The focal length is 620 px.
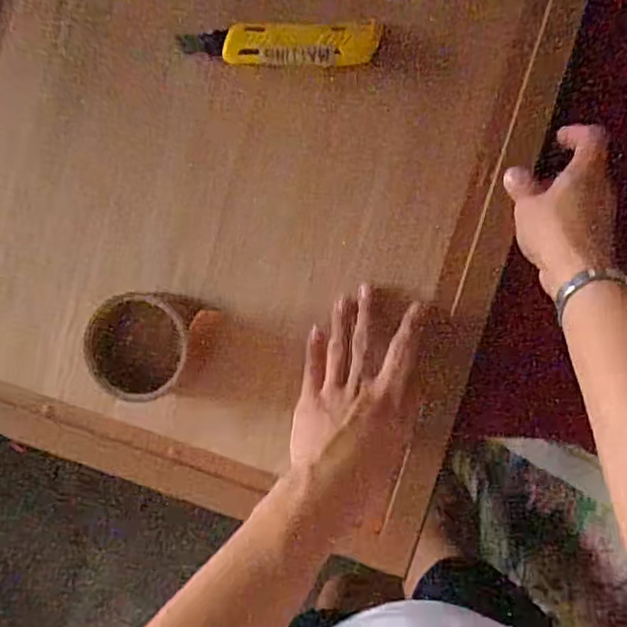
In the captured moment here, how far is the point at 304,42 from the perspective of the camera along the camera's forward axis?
501 millimetres

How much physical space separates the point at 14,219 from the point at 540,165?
1.470 feet

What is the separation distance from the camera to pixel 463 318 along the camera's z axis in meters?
0.500

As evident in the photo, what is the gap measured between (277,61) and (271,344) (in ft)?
0.763

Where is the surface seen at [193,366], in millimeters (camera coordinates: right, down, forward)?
(-102, 45, 528)

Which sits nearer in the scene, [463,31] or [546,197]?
[546,197]

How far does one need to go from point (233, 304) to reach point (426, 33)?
273 millimetres

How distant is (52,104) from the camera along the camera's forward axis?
0.543 m

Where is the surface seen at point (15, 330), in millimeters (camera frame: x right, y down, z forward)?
(-265, 15, 550)

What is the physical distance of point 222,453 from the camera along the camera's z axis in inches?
20.61

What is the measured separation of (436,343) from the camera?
19.74 inches

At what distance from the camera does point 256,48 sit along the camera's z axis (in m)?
0.508

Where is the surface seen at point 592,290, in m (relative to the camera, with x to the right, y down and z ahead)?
(0.169, -0.014, 0.377)

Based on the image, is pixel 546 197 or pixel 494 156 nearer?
pixel 546 197

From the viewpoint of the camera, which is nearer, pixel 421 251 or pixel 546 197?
pixel 546 197

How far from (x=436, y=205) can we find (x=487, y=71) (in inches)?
4.51

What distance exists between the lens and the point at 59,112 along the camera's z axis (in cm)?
54.2

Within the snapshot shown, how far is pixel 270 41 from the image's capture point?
1.656ft

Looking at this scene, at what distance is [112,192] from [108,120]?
0.203ft

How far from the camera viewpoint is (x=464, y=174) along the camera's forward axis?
0.500 metres

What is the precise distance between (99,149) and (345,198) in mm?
220
